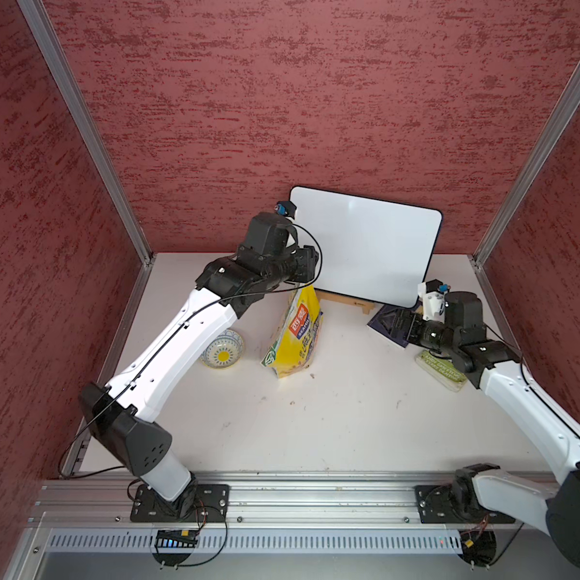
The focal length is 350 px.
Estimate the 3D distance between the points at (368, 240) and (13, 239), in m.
0.800
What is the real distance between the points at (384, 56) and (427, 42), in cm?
9.4
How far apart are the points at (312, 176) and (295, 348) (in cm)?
50.9
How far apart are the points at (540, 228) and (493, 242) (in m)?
0.217
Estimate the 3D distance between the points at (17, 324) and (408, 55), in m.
1.006
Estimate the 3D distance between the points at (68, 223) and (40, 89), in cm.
28.9
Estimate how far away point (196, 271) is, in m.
1.195
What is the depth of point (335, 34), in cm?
75.3
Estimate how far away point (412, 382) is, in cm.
94.3
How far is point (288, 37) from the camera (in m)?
0.761
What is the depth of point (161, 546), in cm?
73.0
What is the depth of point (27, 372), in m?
0.722
